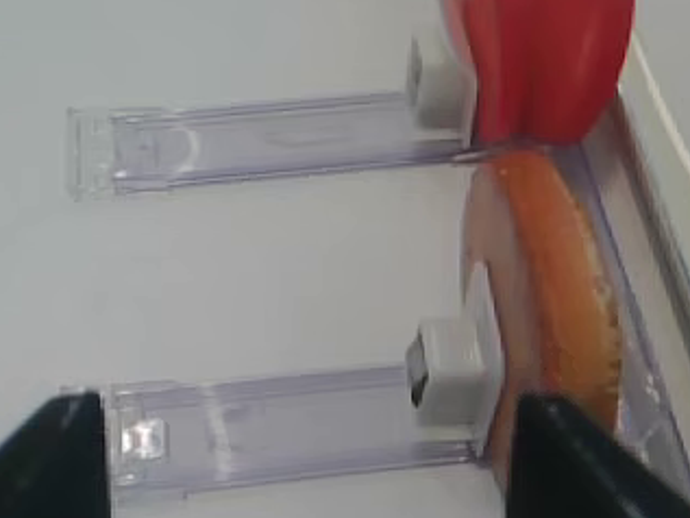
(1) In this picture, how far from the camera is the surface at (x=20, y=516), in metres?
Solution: 0.089 m
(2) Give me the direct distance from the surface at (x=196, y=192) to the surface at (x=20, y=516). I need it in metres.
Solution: 0.302 m
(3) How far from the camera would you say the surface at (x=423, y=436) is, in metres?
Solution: 0.336 m
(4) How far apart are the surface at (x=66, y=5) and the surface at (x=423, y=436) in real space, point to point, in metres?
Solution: 0.234 m
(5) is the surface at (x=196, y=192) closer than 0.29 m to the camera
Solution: no
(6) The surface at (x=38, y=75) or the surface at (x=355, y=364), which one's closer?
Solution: the surface at (x=355, y=364)
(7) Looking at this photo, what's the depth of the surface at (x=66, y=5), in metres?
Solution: 0.434 m
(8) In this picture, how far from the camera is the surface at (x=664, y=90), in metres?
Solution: 0.417 m
